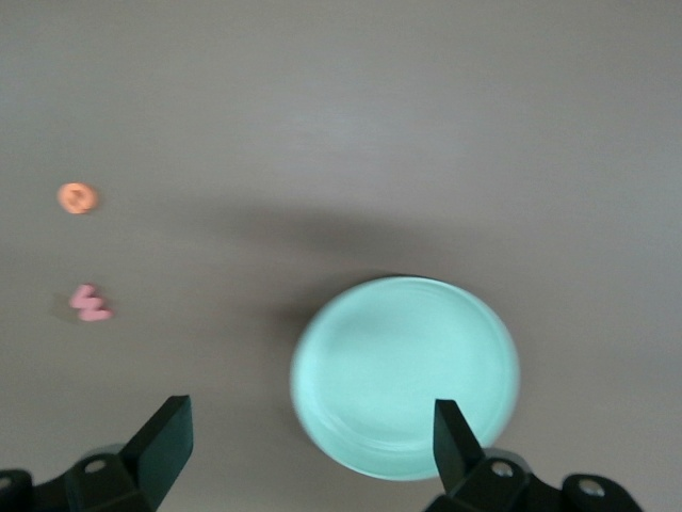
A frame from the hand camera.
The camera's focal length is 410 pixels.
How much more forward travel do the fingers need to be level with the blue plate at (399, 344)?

213 millimetres

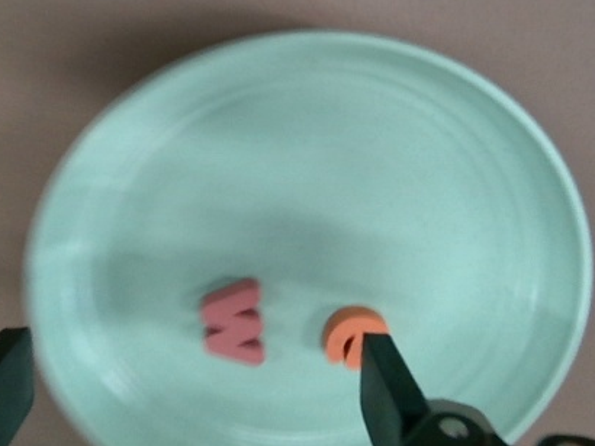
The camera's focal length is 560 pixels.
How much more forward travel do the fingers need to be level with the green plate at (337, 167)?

47 millimetres

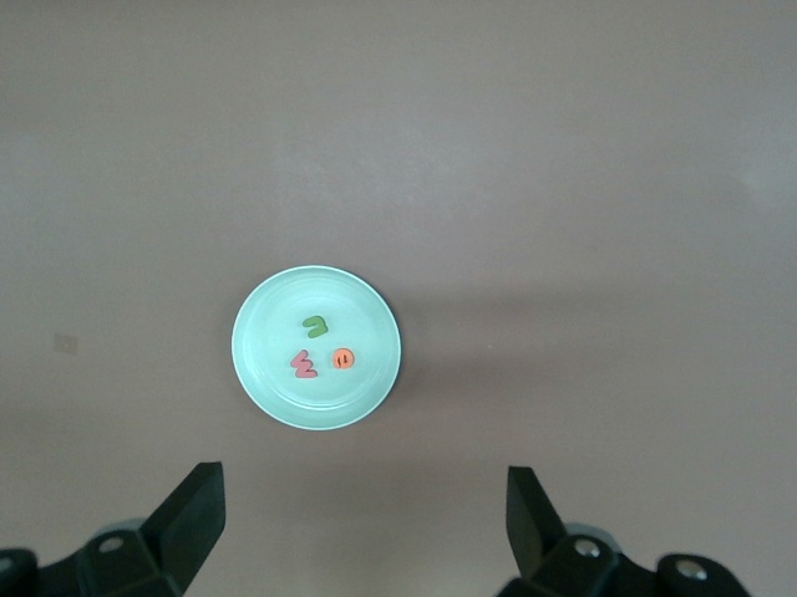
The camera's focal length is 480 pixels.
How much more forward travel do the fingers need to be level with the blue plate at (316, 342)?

416 millimetres

